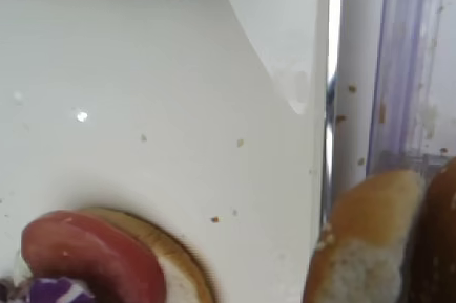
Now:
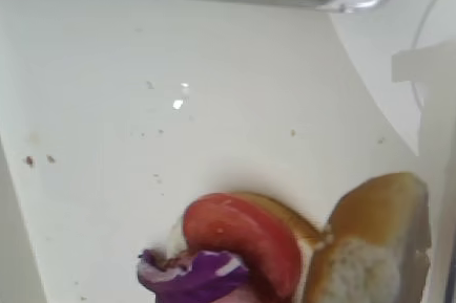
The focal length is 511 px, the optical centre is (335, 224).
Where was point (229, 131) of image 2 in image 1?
[71, 139]
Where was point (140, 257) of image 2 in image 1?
out of view
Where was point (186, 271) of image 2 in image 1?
[25, 302]
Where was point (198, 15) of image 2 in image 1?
[18, 8]
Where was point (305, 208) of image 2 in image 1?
[167, 221]
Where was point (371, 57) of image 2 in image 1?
[216, 50]
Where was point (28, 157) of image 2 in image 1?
out of view
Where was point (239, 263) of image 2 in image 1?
[82, 290]
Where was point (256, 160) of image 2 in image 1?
[106, 171]
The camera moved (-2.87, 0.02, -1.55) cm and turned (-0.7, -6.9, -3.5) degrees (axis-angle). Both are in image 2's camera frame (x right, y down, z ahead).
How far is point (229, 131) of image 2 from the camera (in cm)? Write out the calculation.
Match in image 1: (71, 139)
Lens distortion: small
With the camera's turn undone = (71, 139) rotated by (0.7, 6.9, 3.5) degrees = (150, 124)
Shift in x = 150 - 229 = -79 px
Pixels from centre = 150 - 335 = -185 px
Depth = (focal length * move right - pixels from centre * move ahead) / shift = (511 * (-2.87) - (-185) * (-1.55)) / (-79) = (-1466.57 - 286.75) / (-79) = -1753.32 / (-79) = 22.2 cm
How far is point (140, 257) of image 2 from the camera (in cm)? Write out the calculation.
Match in image 1: out of view, so can't triangulate
Depth by eye ~ 27.2 cm
